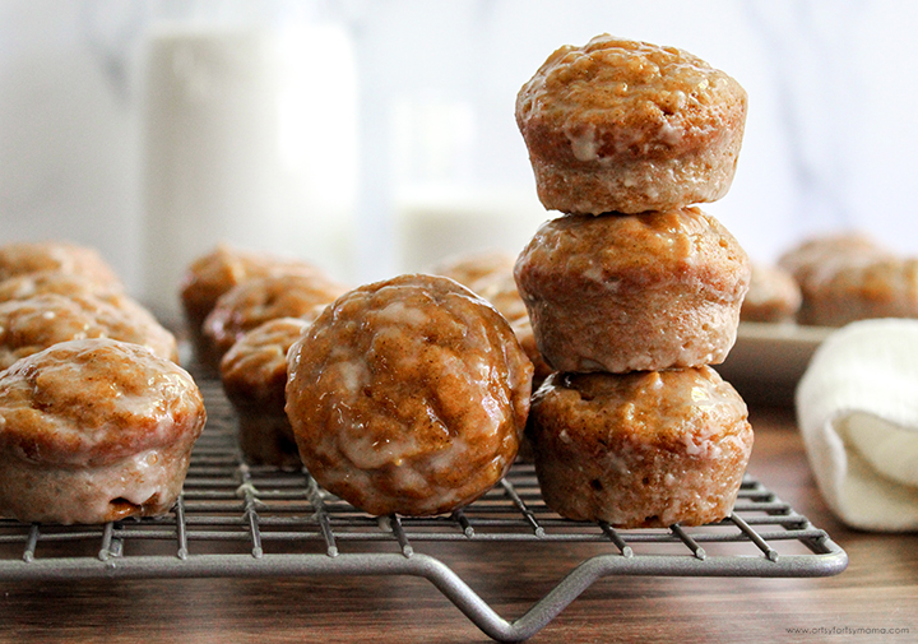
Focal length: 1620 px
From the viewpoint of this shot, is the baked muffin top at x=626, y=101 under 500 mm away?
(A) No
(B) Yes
B
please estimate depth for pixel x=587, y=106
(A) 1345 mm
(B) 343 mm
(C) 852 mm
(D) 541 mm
B
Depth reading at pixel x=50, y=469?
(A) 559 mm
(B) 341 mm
B
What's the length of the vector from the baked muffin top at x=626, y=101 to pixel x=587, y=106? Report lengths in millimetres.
8 mm
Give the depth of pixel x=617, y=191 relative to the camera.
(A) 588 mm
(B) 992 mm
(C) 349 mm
C
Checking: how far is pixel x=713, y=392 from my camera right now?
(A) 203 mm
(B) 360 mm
B
